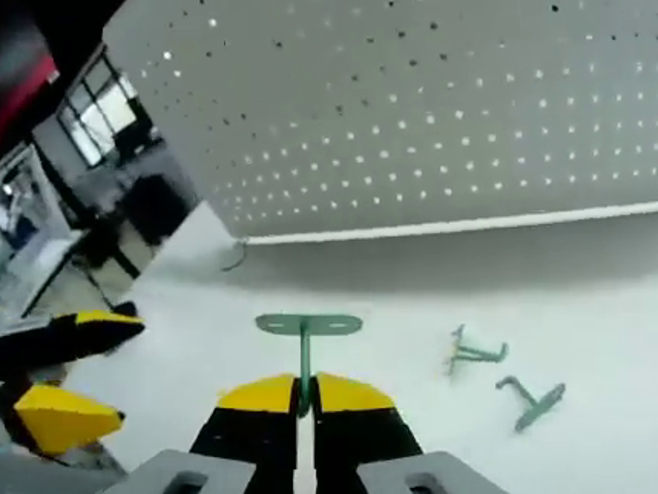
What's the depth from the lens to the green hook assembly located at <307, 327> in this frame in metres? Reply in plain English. The green hook assembly located at <307, 327> sits about 0.136m away.
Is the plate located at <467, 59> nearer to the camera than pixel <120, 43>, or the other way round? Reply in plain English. The plate located at <467, 59> is nearer.
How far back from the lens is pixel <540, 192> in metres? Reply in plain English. Its depth is about 0.261m.
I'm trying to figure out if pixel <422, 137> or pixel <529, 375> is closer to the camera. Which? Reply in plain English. I'd say pixel <529, 375>.
